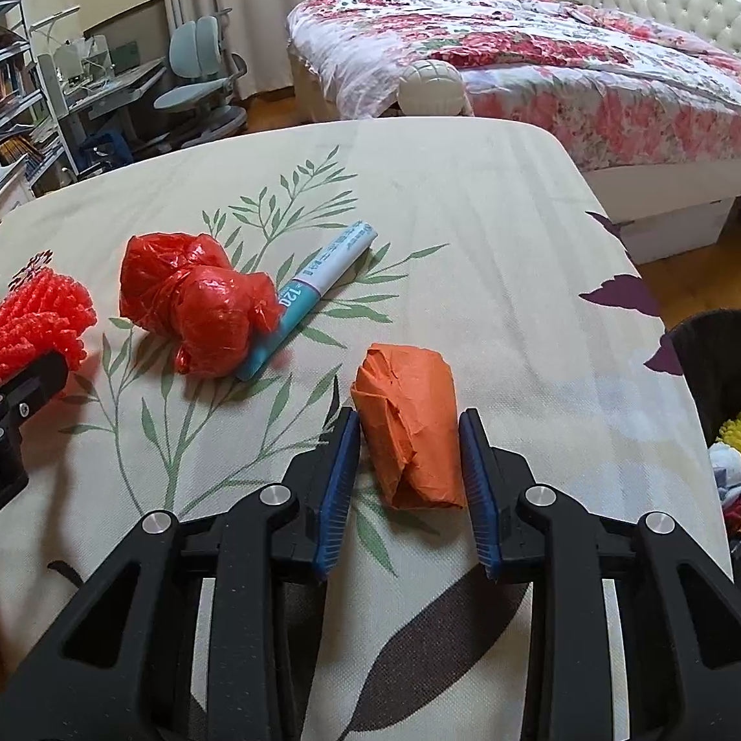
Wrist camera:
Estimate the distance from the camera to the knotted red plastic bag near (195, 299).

Approximately 13.1 cm.

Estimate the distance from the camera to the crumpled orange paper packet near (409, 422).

Approximately 10.4 cm.

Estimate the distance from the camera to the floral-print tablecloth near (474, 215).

Approximately 21.6 cm.

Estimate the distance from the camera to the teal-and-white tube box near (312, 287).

Approximately 16.7 cm.

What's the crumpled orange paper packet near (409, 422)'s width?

I'd put it at 2.7 cm.

